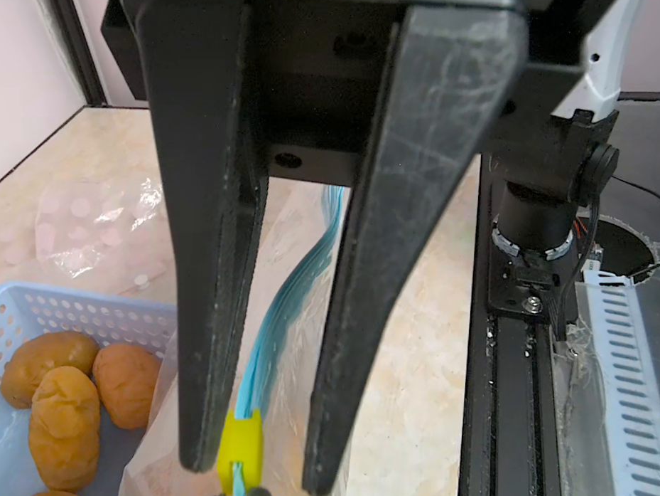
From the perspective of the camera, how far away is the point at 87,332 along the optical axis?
1.386ft

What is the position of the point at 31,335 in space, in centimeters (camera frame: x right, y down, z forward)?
(-30.2, 8.3, 43.2)

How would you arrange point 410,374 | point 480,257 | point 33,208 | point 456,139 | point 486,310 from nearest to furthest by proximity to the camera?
point 456,139 → point 410,374 → point 486,310 → point 480,257 → point 33,208

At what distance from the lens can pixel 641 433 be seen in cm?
39.7

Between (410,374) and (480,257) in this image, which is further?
(480,257)

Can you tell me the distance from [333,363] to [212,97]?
0.156ft

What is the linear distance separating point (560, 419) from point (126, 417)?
334 mm

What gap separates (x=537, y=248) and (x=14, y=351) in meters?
0.517

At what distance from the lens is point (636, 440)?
1.292 ft

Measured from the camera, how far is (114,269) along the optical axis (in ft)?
1.733

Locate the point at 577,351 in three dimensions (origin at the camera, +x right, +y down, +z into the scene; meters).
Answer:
(0.197, 0.081, 0.443)

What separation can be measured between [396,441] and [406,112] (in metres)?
0.353

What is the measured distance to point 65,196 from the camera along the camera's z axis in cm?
56.5

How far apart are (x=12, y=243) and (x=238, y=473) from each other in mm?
633

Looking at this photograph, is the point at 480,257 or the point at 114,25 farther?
the point at 480,257

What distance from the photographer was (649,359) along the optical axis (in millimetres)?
443

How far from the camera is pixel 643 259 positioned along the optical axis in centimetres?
52.1

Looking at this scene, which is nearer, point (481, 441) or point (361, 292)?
point (361, 292)

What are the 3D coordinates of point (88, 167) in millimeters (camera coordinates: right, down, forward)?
(-389, -123, 708)

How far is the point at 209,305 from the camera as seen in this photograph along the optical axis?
0.268 feet

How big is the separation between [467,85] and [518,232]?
1.484 feet

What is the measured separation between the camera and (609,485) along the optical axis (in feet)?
1.215

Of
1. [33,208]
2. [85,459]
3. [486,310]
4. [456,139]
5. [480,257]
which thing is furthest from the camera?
[33,208]
